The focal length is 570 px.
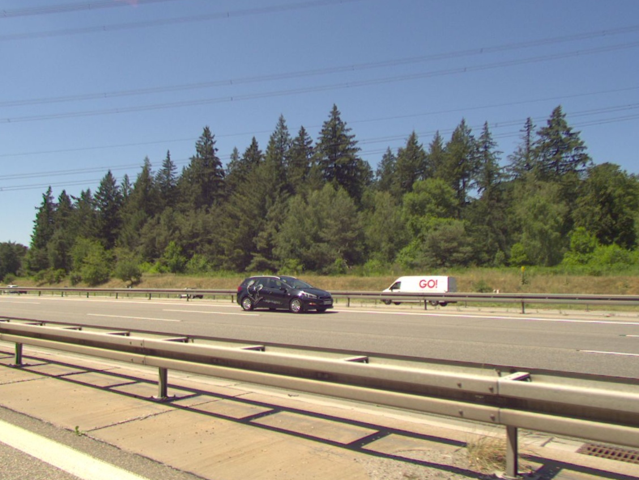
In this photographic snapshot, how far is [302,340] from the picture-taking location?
12.8 meters

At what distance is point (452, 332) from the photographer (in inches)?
578

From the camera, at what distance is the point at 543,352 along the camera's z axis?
1105 centimetres

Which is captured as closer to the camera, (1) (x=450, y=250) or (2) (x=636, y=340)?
(2) (x=636, y=340)

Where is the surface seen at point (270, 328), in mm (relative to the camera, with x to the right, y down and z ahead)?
(-1401, 2424, 15758)

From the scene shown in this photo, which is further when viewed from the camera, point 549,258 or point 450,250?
point 450,250

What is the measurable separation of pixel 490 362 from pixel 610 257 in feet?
219

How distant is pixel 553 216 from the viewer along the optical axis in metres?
68.8

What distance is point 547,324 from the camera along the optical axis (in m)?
16.9

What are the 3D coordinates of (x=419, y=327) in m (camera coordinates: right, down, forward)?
(2.74, 2.37, 16.16)

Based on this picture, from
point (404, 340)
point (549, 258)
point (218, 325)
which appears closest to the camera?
point (404, 340)

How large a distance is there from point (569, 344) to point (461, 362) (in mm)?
3708

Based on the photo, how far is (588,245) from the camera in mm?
76736

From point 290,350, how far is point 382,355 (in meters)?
1.96

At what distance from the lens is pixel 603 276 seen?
54716mm

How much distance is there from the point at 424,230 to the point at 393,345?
69.6 meters

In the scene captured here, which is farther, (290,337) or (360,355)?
(290,337)

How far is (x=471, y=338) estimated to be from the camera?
43.7 ft

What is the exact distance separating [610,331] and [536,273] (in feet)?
152

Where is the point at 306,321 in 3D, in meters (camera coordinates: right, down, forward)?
(-0.45, 2.58, 18.38)

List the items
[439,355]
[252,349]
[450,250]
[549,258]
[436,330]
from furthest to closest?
[450,250] → [549,258] → [436,330] → [252,349] → [439,355]

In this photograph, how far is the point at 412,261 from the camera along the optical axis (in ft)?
251

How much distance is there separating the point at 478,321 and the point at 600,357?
781cm
